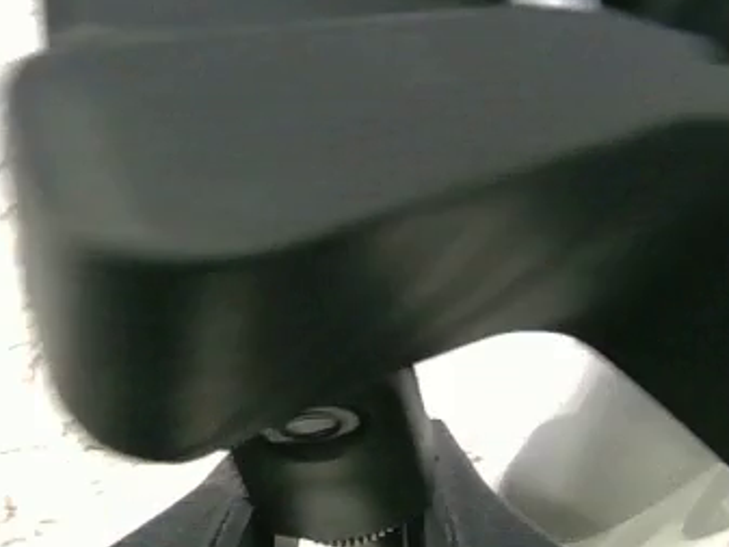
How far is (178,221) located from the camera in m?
0.052

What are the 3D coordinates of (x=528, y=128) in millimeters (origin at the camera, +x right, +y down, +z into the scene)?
(11, -10, 60)

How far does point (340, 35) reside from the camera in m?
0.061

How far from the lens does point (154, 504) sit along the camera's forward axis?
0.349 metres

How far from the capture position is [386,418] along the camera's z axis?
0.094m

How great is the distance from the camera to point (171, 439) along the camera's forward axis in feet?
0.212

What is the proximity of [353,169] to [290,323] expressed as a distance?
0.011 m

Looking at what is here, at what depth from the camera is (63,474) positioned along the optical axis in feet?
1.164

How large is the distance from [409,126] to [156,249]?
0.019 meters

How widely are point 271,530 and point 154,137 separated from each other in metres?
0.065

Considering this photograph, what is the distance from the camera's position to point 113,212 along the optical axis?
5.2 centimetres

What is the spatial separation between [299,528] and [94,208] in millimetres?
61

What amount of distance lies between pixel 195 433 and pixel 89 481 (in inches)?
12.43

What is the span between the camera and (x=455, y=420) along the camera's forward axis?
36.8cm

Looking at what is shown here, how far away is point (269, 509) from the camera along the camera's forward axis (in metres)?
0.100

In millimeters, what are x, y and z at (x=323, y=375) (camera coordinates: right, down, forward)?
(-3, 8, 65)

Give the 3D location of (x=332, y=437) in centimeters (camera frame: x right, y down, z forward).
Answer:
(-0.4, 1.8, 9.3)

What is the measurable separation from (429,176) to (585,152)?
11 millimetres
